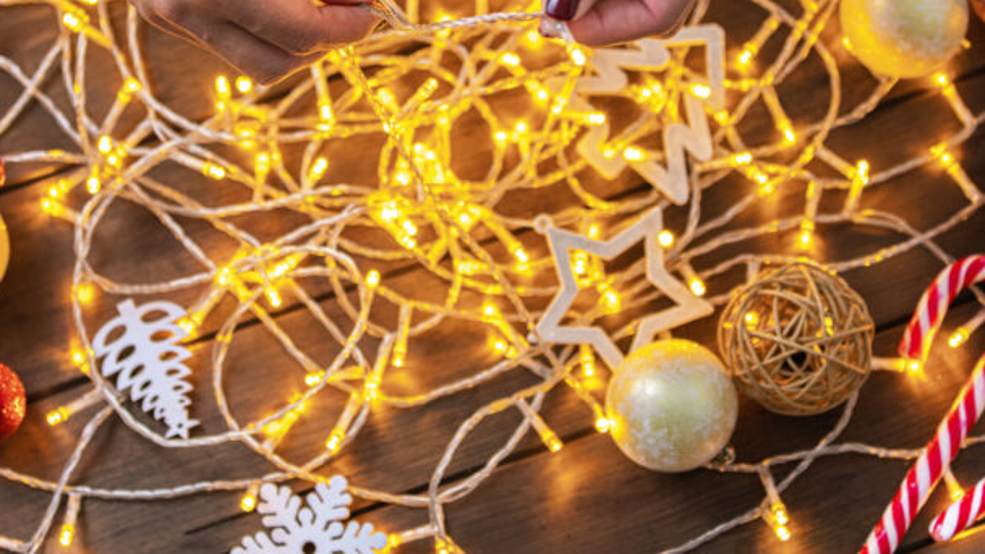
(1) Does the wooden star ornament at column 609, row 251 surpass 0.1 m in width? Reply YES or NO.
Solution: NO
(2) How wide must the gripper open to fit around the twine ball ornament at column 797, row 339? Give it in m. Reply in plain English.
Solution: Maybe 0.069 m.
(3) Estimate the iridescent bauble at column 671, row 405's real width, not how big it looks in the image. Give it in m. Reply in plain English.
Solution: 0.057 m wide.
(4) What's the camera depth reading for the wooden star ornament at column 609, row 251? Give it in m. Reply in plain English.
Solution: Looks like 0.835 m.
